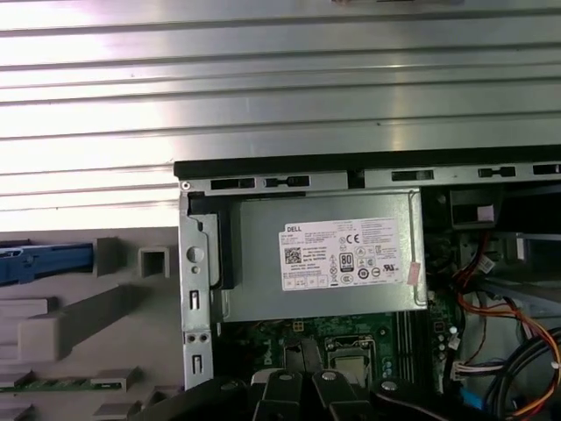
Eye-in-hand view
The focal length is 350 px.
1. What distance separates the surface at (269, 225) from the camera in mm?
221 mm
2. Please tell me the depth of the surface at (187, 338) as seen from the camera. I need it in mm.
203 mm
3. Estimate the distance from the camera to the surface at (204, 314). I need it in mm.
204 mm
4. Judging from the image, how far is the surface at (541, 128) from the surface at (13, 360) in mm?
625 mm
5. Say the depth of the surface at (541, 128). I need it in mm.
394 mm
6. How far is the surface at (407, 277) from me, looking through this camera in mm?
222 mm
7. How distant is the surface at (461, 146) from the surface at (407, 277) in mm?
240 mm
8. What's the camera depth reading for the surface at (13, 360) in mm?
351 mm
